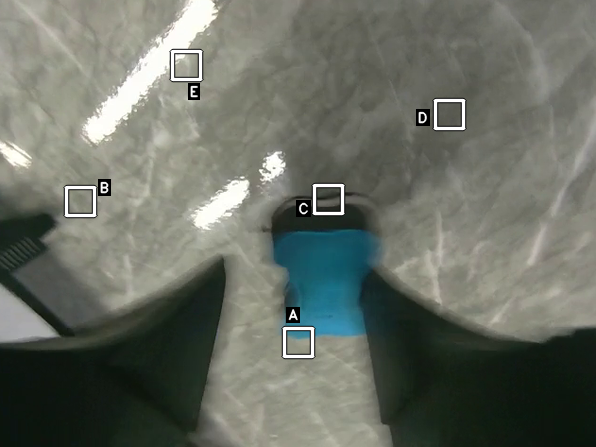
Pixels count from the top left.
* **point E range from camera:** 12.9 centimetres
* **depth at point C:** 15.9 centimetres
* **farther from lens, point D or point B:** point B
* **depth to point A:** 22.2 centimetres
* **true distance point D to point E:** 9.5 centimetres
